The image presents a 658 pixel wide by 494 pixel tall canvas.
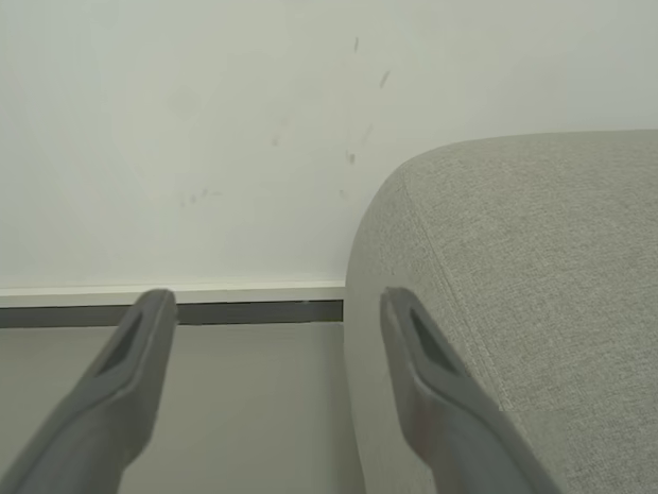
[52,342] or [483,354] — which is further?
[52,342]

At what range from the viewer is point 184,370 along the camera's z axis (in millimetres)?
663

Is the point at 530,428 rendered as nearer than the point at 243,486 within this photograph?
Yes

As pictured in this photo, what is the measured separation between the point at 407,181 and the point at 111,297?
45.1 cm

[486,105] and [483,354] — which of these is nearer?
[483,354]

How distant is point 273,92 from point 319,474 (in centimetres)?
41.9

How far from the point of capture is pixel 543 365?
0.818 ft

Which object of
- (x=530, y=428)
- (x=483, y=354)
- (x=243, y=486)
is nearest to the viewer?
(x=530, y=428)

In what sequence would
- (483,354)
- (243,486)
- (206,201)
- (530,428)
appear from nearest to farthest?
(530,428)
(483,354)
(243,486)
(206,201)

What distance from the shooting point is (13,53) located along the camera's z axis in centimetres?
52.8

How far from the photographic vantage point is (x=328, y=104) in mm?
580

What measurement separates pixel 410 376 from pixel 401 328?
0.012m

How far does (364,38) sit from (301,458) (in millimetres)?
456

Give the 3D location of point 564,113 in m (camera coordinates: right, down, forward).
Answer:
(0.262, -0.149, 0.602)

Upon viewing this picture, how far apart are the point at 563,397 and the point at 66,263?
62.3 centimetres

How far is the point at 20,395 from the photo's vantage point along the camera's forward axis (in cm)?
61.9

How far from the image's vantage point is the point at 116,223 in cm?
63.6

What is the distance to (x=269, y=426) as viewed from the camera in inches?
23.52

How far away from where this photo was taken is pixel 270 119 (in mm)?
584

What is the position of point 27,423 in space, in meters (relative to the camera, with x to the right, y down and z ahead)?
(-0.366, 0.213, 0.585)

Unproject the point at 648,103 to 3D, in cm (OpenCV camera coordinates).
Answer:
(35.7, -15.9, 60.2)

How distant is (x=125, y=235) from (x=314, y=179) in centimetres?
25.0

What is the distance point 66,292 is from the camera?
0.672 meters
